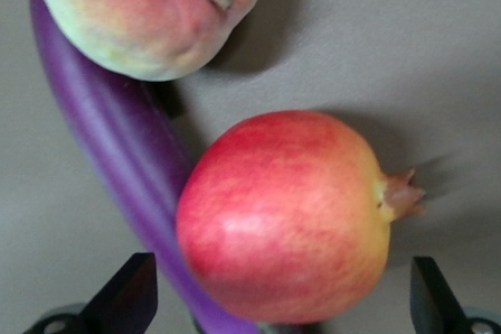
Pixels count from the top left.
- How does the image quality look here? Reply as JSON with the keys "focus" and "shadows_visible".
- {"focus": "slightly soft", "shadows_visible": true}
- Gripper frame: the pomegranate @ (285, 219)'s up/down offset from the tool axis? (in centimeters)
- up by 3.0 centimetres
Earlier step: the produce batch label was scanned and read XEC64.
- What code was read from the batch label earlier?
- XEC64
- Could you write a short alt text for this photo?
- A red pomegranate, a long purple eggplant and a partly visible pinkish-green fruit lie on a grey surface between dark gripper fingers.
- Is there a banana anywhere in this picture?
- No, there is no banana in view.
